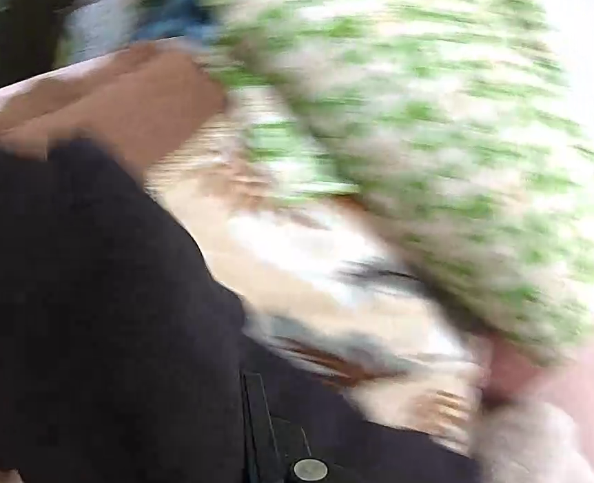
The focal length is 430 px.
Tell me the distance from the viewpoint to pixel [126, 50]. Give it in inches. 14.4 inches
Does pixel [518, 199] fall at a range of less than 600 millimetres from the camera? yes
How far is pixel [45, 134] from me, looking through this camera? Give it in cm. 27.0 centimetres
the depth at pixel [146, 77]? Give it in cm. 35.2 centimetres
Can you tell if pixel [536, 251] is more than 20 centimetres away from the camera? yes
